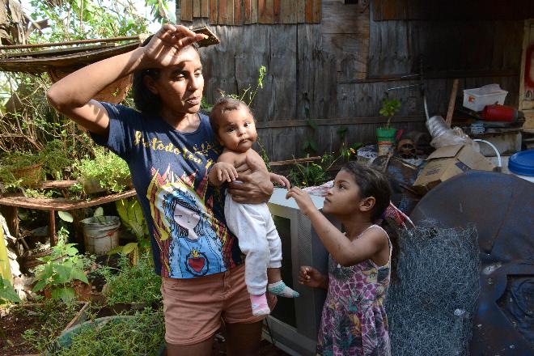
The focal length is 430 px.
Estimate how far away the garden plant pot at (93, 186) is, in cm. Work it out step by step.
Opposite edges: (85, 192), (104, 189)
Physical span ≈ 20.1 cm
Apparent span = √((104 − 85)² + (192 − 189)²) = 19 px
Distance from the camera = focal length × physical span ÷ apparent span = 430 × 20.1 ÷ 19 = 454.9 cm
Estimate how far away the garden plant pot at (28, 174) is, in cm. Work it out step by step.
Opposite edges: (13, 174), (43, 174)
Physical span ≈ 30.1 cm
Apparent span = 43 − 13 = 30 px
Distance from the camera = focal length × physical span ÷ apparent span = 430 × 30.1 ÷ 30 = 431.4 cm
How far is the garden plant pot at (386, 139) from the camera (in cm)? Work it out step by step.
Opposite edges: (385, 127), (385, 155)
Physical span ≈ 37.9 cm
Apparent span = 155 − 127 = 28 px
Distance from the camera = focal length × physical span ÷ apparent span = 430 × 37.9 ÷ 28 = 582.0 cm
